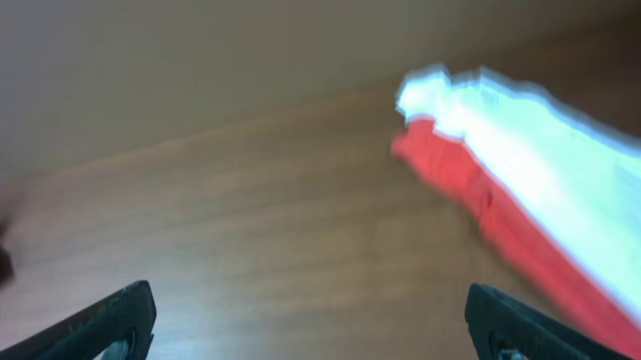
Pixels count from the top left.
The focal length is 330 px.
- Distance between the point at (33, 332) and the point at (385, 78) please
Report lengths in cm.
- Estimated: 63.7 cm.
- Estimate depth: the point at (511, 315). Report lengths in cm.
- 7.5 cm.
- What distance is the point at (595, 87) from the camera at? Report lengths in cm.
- About 44.7 cm.
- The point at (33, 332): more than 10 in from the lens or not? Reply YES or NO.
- YES
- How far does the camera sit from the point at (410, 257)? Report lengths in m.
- I'd say 0.361 m.
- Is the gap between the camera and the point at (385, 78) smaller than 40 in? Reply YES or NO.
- YES
